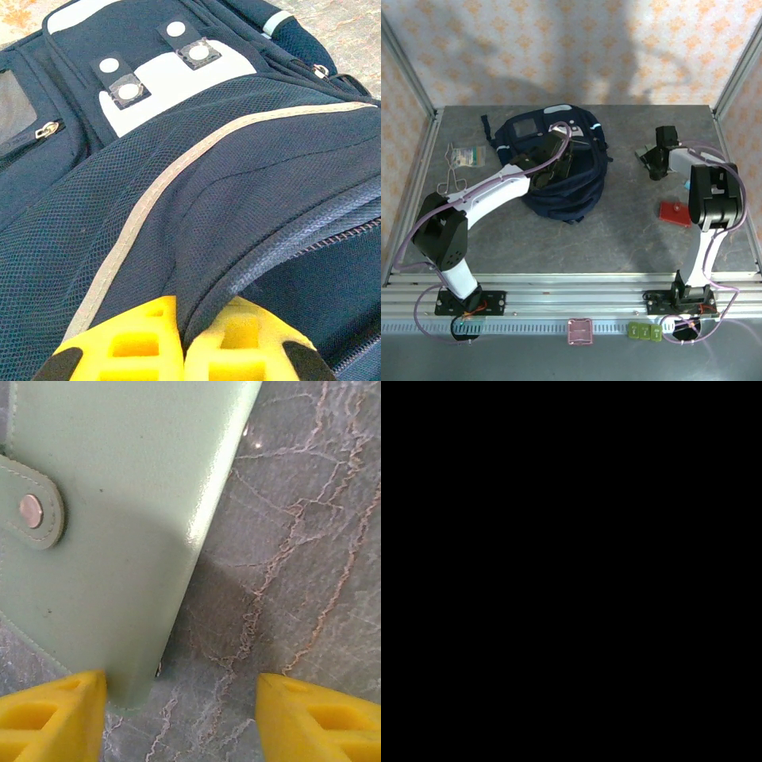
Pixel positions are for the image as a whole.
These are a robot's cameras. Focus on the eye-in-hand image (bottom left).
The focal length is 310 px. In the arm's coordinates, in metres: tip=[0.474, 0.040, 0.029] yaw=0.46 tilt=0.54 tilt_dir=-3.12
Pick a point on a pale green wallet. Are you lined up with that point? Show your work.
Pale green wallet: at (115, 500)
Spot straight below the gripper: (195, 671)
Offset right in the picture ≈ -0.019 m
Offset up in the picture ≈ 0.054 m
Picture right, in the arm's axes = (cos(yaw), sin(yaw)) = (cos(0.46), sin(0.46)) = (0.896, 0.444)
Picture up, in the arm's axes = (-sin(yaw), cos(yaw)) = (-0.444, 0.896)
Move = offset right · picture right + offset up · picture up = -0.019 · (0.896, 0.444) + 0.054 · (-0.444, 0.896) = (-0.041, 0.040) m
Goal = tip + move = (0.474, 0.040) + (-0.041, 0.040) = (0.433, 0.080) m
Distance to move = √((-0.041)² + 0.040²) = 0.057 m
Lined up (within 0.02 m)? 0.057 ≥ 0.02, so no
